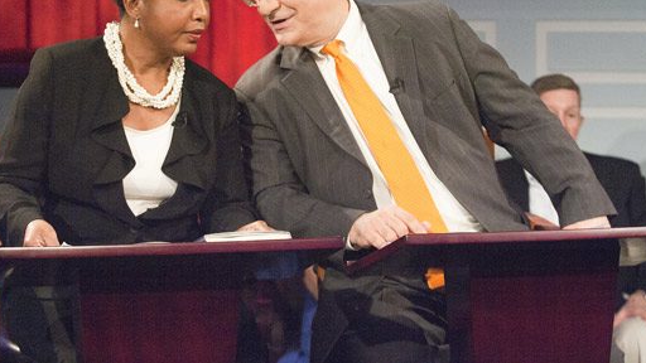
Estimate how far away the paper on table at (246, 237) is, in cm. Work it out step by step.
Opposite edges: (202, 238), (290, 234)
Physical size ≈ 16.5 cm
Size in pixels = √((290 − 202)² + (238 − 234)²) = 88 px
Focal length ≈ 2520 px
Distance from the camera = focal length × physical size / size in pixels = 2520 × 16.5 / 88 = 472.5 cm
